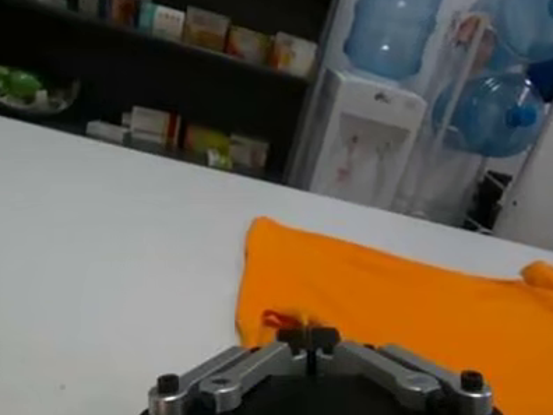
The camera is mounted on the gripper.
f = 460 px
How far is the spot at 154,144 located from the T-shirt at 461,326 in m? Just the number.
1.44
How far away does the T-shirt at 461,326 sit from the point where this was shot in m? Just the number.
0.41
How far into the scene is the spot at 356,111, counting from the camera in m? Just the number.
1.43
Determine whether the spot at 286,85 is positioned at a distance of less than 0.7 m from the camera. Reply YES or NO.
NO.
